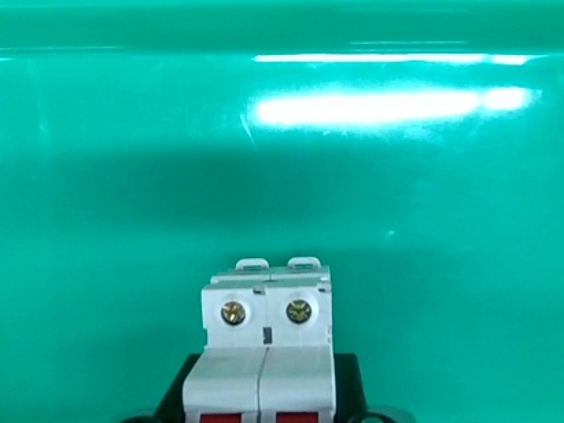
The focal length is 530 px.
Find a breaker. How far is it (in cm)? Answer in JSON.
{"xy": [261, 385], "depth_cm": 12.2}
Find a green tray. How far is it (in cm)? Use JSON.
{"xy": [498, 139], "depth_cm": 19.8}
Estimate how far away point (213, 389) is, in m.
0.12
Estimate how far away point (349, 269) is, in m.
0.20
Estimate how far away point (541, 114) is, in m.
0.20
